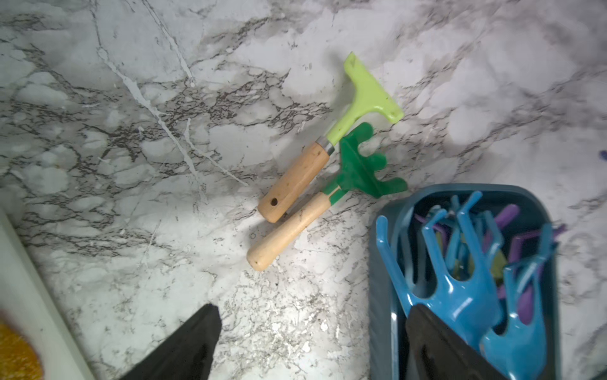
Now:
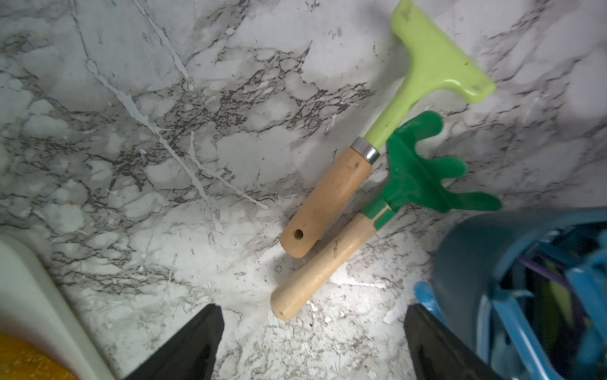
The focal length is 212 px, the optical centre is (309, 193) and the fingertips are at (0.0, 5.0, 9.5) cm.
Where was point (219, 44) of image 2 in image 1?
[219, 57]
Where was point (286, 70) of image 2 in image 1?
[270, 84]
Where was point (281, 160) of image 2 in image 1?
[262, 149]
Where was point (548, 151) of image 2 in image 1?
[439, 162]
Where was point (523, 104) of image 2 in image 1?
[424, 131]
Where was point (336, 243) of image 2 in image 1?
[301, 211]
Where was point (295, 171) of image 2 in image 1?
[272, 158]
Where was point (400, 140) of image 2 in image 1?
[348, 144]
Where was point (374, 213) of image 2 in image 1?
[330, 191]
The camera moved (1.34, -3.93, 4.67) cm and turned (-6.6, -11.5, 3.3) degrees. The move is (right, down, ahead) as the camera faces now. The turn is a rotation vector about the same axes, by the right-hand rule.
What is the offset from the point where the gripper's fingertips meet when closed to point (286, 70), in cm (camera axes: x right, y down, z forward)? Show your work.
Same point in image 1: (270, 84)
Lens distortion: small
Corrected for the turn = (270, 84) rotated by (6.6, 11.5, -3.3) degrees = (305, 55)
Shift in x = 305 - 286 = 19 px
Pixels from centre = 305 - 309 = -4 px
Depth = (focal length × move right - pixels from centre × move ahead) / shift = (212 × 1.34 - (-4) × 4.67) / 19 = (284.08 - (-18.68)) / 19 = 302.76 / 19 = 15.9 cm
Right of the camera ≈ -1.7 cm
Down from the camera ≈ -8.7 cm
From the fingertips = (right, down, depth) - fingertips = (-1.7, -8.7, 15.9) - (0.0, 5.0, 9.5) = (-1.7, -13.7, 6.4) cm
Between the fingers? no
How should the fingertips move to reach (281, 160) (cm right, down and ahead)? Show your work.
Same point in image 1: (262, 149)
Lens distortion: small
Corrected for the turn = (262, 149) rotated by (6.6, 11.5, -3.3) degrees = (301, 126)
Shift in y = 126 - 160 = -34 px
Pixels from centre = 126 - 193 = -67 px
Depth = (focal length × move down - pixels from centre × move ahead) / shift = (212 × (-3.93) - (-67) × 4.67) / (-34) = (-833.16 - (-312.89)) / (-34) = -520.27 / (-34) = 15.3 cm
Right of the camera ≈ -2.0 cm
Down from the camera ≈ -2.2 cm
From the fingertips = (right, down, depth) - fingertips = (-2.0, -2.2, 15.3) - (0.0, 5.0, 9.5) = (-2.0, -7.2, 5.8) cm
Between the fingers? no
